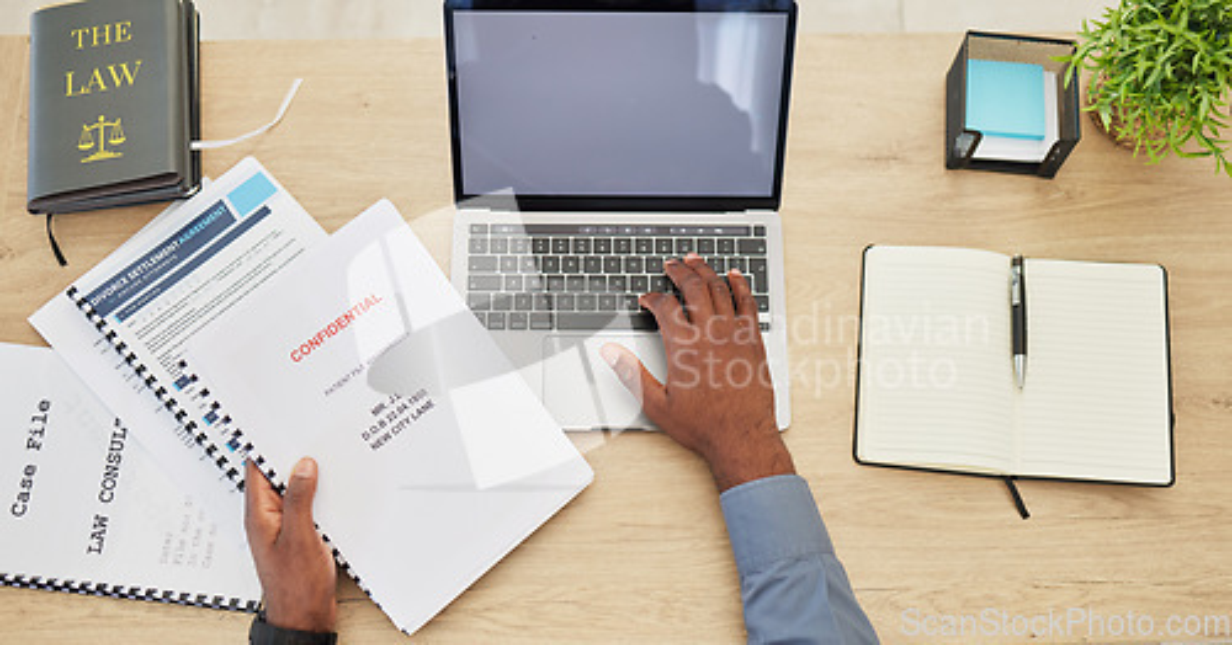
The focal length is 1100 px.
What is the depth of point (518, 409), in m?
0.946
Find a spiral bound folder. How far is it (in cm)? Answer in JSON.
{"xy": [193, 291], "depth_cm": 96.9}
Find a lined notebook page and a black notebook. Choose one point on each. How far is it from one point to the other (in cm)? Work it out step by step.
Lined notebook page: pixel (935, 360), depth ≈ 95.6 cm
Black notebook: pixel (976, 377), depth ≈ 94.8 cm
Difference in the image plane ≈ 3.7 cm
Depth difference = 95.6 − 94.8 = 0.8 cm
Total distance = √(difference in the image plane² + depth difference²) = √(3.7² + 0.8²) = 3.8 cm
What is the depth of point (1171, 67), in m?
0.911
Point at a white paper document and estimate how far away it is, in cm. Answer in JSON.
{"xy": [390, 414], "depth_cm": 93.5}
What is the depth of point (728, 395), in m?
0.943
